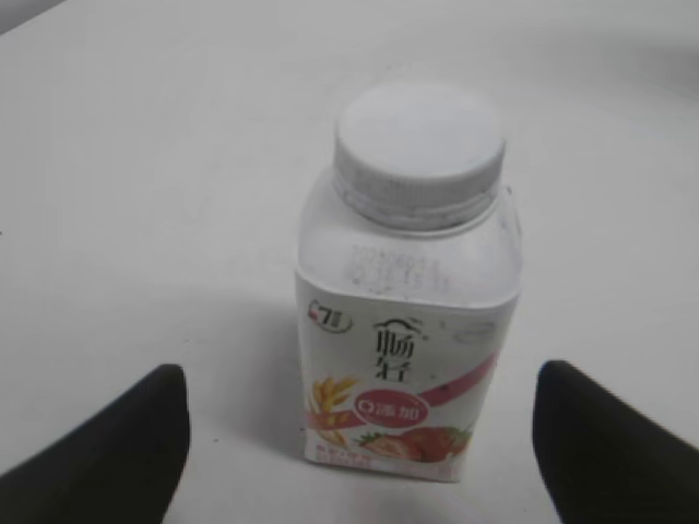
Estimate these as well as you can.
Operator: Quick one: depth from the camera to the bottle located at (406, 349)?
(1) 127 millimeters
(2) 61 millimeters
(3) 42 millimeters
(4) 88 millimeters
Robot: (1)
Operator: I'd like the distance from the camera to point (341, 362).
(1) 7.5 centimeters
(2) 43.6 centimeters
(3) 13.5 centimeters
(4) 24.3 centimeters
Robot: (3)
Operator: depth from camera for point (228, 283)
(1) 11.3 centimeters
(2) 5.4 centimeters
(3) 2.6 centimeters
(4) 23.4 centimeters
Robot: (4)
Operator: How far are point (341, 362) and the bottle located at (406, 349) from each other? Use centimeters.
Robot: 1.8 centimeters
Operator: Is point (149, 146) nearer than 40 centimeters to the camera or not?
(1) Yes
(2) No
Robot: (1)
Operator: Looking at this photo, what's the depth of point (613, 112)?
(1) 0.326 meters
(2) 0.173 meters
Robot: (1)
